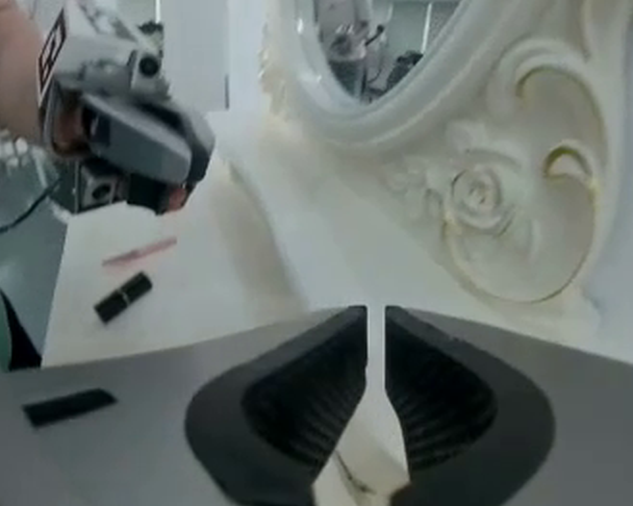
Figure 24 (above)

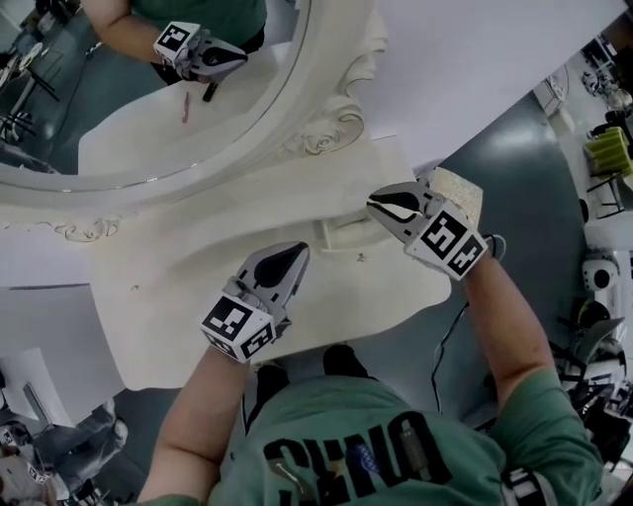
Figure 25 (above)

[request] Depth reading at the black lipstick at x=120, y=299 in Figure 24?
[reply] Approximately 32.9 cm
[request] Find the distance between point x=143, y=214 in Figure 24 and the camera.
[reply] Approximately 47.8 cm
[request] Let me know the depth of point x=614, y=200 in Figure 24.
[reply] Approximately 10.9 cm
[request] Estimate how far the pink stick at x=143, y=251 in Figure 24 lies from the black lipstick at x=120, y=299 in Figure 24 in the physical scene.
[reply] Approximately 10.0 cm
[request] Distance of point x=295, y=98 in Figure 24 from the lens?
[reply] Approximately 42.0 cm
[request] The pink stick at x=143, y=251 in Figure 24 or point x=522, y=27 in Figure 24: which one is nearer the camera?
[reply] Point x=522, y=27 in Figure 24
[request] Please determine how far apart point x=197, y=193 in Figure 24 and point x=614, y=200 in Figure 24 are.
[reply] Approximately 57.9 cm
